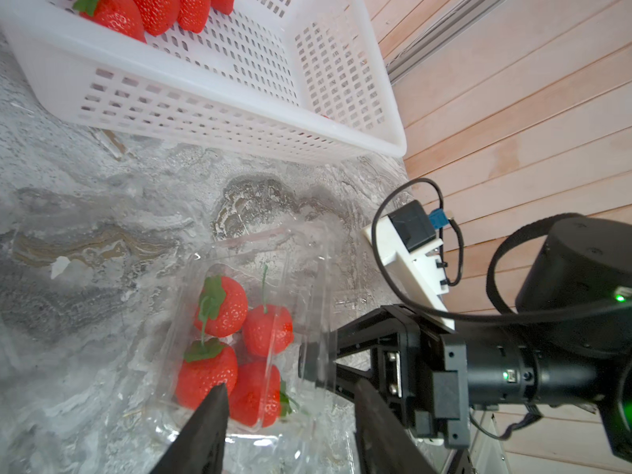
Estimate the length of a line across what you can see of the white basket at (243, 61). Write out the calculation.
Actual size ≈ 31.3 cm
Edge pixels: (29, 81), (389, 81)
Size in pixels = 389 - 29 = 360 px
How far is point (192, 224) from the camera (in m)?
0.213
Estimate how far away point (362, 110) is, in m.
0.311
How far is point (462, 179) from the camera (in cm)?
60.8
